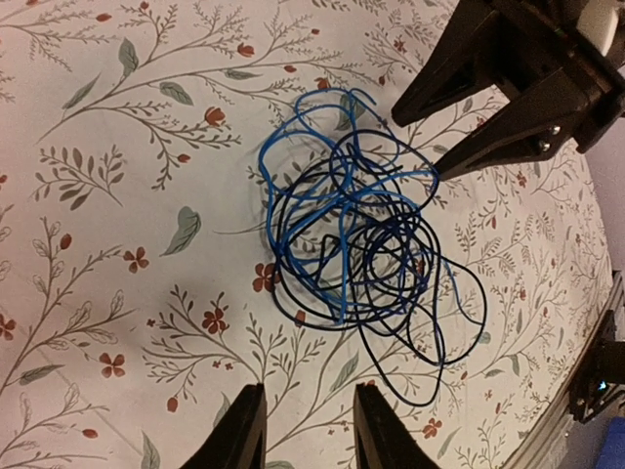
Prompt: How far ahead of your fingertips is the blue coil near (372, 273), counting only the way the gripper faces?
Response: Roughly 10.6 centimetres.

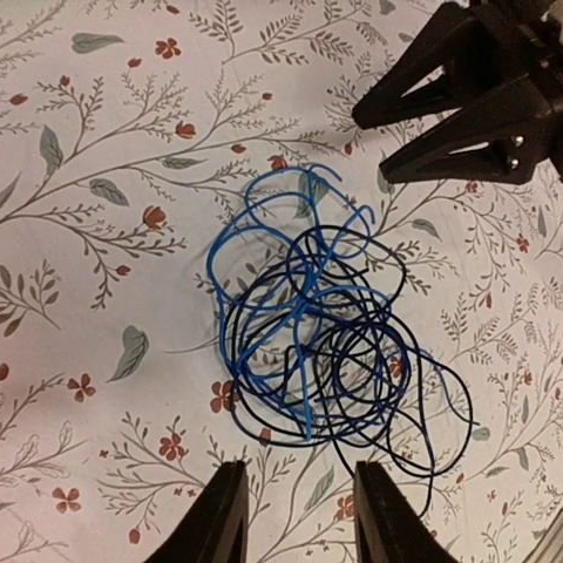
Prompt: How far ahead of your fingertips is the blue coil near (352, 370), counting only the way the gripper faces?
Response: Roughly 11.1 centimetres.

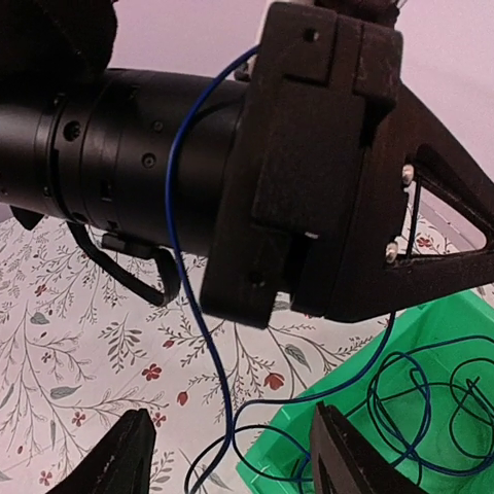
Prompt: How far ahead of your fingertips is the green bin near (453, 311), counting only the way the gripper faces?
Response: Roughly 9.4 centimetres.

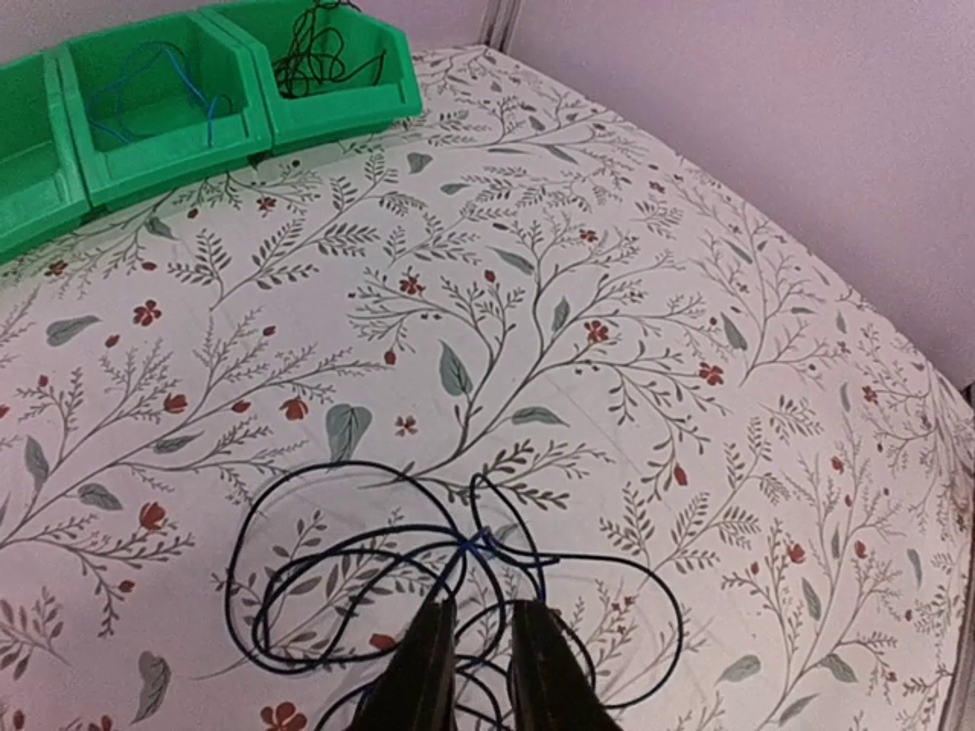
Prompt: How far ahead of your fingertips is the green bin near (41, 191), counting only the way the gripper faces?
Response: Roughly 16.3 centimetres.

